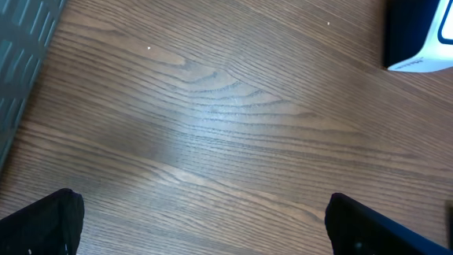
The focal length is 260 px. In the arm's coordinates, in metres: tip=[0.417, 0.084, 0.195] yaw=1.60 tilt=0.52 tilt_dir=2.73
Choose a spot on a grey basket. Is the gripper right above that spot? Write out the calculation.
Grey basket: at (6, 3)
Spot straight below the gripper: (158, 144)
Gap right in the image ≈ -0.092 m
Gap up in the image ≈ 0.092 m
Image right, in the arm's axes = (cos(yaw), sin(yaw)) = (cos(1.60), sin(1.60)) = (-0.029, 1.000)
Image up, in the arm's axes = (-sin(yaw), cos(yaw)) = (-1.000, -0.029)
Move = gap right · image right + gap up · image up = -0.092 · (-0.029, 1.000) + 0.092 · (-1.000, -0.029) = (-0.089, -0.095) m
New position = tip + move = (0.417, 0.084) + (-0.089, -0.095) = (0.328, -0.011) m
Length of the move = √((-0.089)² + (-0.095)²) = 0.130 m
Lined up (within 0.02 m)? 0.130 ≥ 0.02, so no
